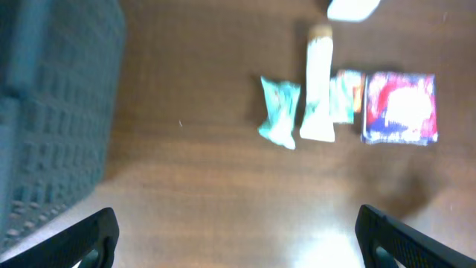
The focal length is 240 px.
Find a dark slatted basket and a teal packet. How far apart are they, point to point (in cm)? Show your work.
Dark slatted basket: at (63, 34), depth ≈ 23.5 cm
Teal packet: at (281, 92), depth ≈ 43.5 cm
Gap across the image ≈ 25.0 cm
Depth gap = 43.5 - 23.5 = 20.0 cm
Distance = √(gap across the image² + depth gap²) = √(25.0² + 20.0²) = 32.0 cm
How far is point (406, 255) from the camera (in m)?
0.068
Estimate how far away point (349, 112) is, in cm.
43.7
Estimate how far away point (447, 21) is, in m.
0.542
